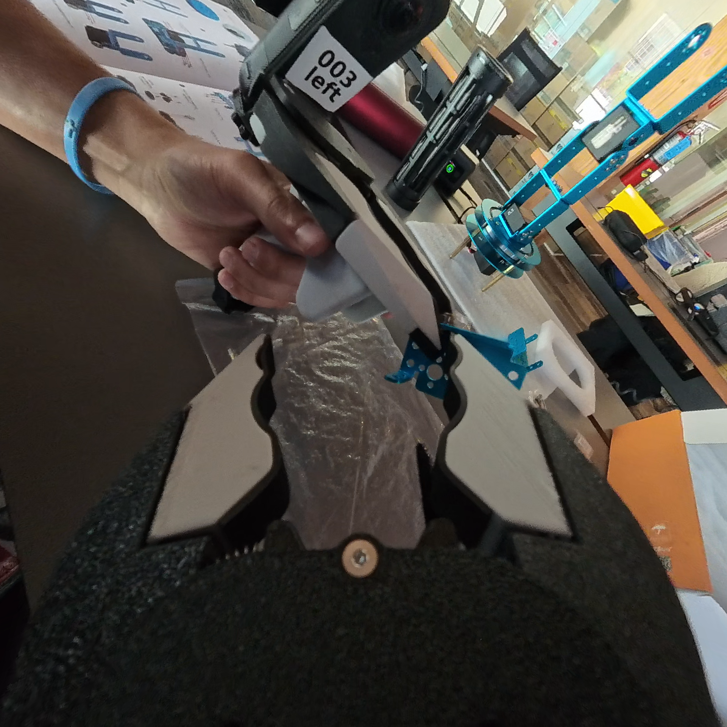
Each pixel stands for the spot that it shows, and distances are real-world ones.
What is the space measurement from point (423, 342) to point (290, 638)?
0.347ft

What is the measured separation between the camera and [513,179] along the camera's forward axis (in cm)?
377.2

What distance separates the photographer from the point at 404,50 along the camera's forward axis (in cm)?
15.8

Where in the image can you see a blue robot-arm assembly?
(551, 189)

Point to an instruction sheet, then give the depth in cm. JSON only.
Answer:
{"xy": [157, 39], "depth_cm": 31.9}

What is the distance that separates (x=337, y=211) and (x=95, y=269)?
0.587ft

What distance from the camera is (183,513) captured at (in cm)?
6.2

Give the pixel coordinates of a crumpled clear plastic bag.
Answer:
[346,393]

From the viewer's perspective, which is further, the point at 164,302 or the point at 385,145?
the point at 385,145

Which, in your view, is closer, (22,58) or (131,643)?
(131,643)

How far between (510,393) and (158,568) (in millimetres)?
95

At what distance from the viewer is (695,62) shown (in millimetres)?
1614

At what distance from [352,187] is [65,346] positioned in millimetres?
181

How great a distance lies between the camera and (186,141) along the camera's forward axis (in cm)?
17.3

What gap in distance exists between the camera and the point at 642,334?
1.025 meters

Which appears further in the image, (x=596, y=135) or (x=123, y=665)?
(x=596, y=135)

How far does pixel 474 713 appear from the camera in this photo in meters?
0.037

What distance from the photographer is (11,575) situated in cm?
13.3

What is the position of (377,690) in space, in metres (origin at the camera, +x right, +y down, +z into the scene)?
(0.002, 0.041, 0.039)

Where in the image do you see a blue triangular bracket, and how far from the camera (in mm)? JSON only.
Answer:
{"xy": [492, 346], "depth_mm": 133}

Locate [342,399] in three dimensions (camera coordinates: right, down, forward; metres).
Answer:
(-0.017, 0.030, 0.252)
